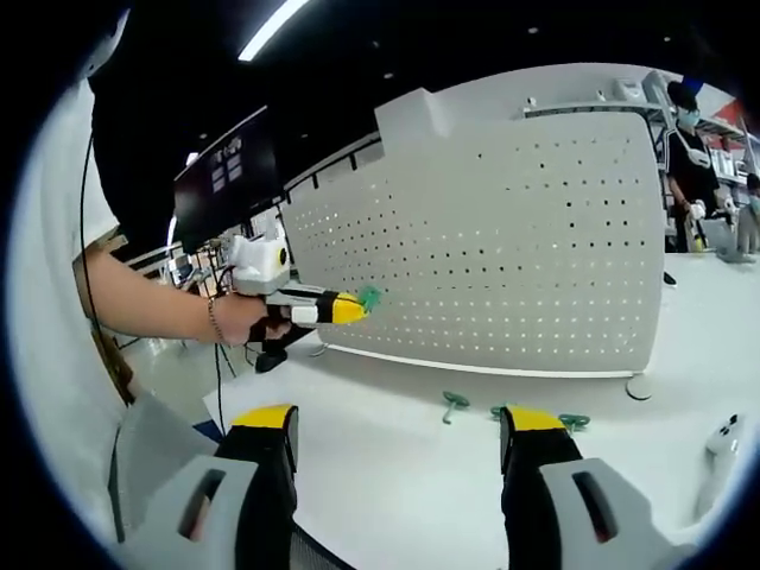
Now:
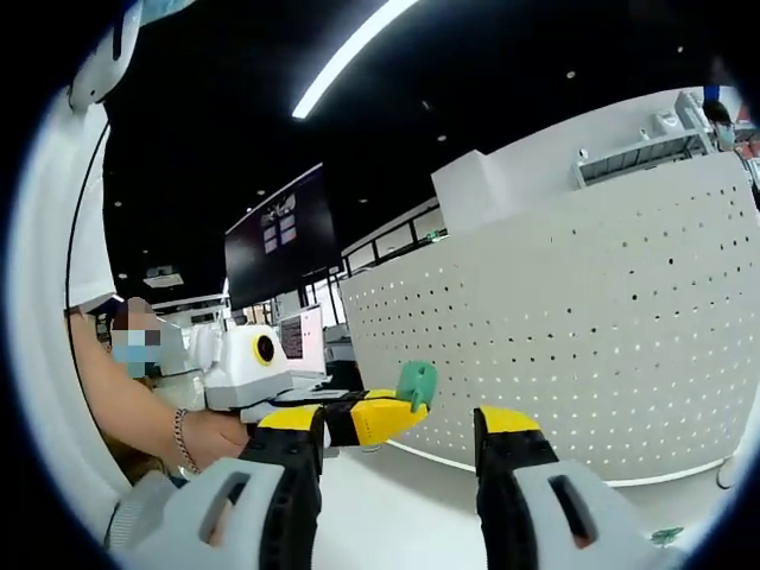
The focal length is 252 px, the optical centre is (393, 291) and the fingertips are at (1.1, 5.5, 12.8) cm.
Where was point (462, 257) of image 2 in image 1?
[395, 175]
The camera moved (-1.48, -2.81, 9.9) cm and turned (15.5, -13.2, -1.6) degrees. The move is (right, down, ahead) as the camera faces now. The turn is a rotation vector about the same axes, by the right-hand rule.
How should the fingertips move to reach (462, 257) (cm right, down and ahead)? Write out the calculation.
Match in image 1: (395, 175)
Lens distortion: too large to triangulate
Depth by eye ≈ 30.8 cm
Right of the camera ≈ 8.7 cm
Down from the camera ≈ -4.4 cm
From the fingertips = (right, down, depth) − fingertips = (8.7, -4.4, 30.8) − (1.1, 5.5, 12.8) = (7.6, -9.9, 18.0) cm
If I closed now, would that point be between the fingertips? no
